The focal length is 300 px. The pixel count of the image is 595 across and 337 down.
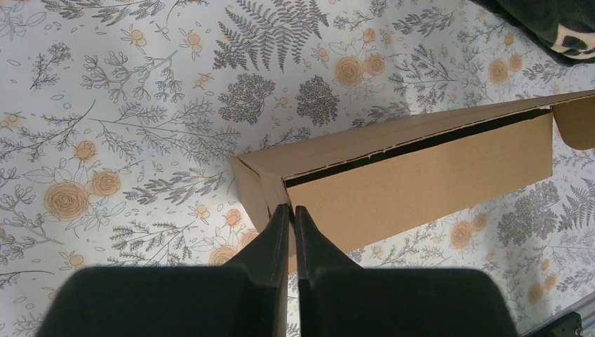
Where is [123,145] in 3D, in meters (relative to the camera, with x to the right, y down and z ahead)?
(-0.191, -0.028, 0.326)

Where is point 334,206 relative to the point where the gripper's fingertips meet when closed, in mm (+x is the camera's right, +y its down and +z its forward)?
(25, 4, 48)

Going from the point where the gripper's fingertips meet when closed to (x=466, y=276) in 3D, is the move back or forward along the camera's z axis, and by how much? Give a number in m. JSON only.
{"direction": "back", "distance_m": 0.116}

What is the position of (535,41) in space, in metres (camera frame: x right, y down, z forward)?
(0.391, -0.215, 0.493)

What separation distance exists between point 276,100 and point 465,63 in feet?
0.989

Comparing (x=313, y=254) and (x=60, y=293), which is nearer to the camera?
(x=60, y=293)

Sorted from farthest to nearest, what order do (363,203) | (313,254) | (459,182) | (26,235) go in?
(26,235) → (459,182) → (363,203) → (313,254)

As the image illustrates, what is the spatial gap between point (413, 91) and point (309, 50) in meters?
0.165

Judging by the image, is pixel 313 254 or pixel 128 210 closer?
pixel 313 254

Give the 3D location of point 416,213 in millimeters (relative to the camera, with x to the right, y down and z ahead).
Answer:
(87, 31, 223)

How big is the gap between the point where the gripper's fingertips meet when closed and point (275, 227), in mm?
40

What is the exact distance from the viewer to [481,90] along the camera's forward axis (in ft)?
1.536

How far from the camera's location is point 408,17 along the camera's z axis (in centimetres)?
41.8

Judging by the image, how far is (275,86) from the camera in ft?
1.216

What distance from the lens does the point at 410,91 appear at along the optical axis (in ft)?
1.407

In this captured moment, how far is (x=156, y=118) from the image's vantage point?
334 millimetres

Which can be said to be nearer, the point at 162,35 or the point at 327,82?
the point at 162,35

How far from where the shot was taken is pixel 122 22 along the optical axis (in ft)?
1.035

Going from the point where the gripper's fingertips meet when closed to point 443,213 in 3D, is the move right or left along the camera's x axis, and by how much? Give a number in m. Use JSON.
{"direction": "right", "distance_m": 0.114}

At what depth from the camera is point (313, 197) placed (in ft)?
0.626

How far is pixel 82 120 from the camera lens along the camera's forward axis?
1.025 ft

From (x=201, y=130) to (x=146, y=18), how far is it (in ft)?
0.430

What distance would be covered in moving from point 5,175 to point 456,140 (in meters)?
0.416

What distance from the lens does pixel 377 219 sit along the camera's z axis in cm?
21.1

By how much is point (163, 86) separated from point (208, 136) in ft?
0.237

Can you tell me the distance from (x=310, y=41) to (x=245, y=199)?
21.2cm

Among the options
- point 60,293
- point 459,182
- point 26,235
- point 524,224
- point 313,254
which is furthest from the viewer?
point 524,224
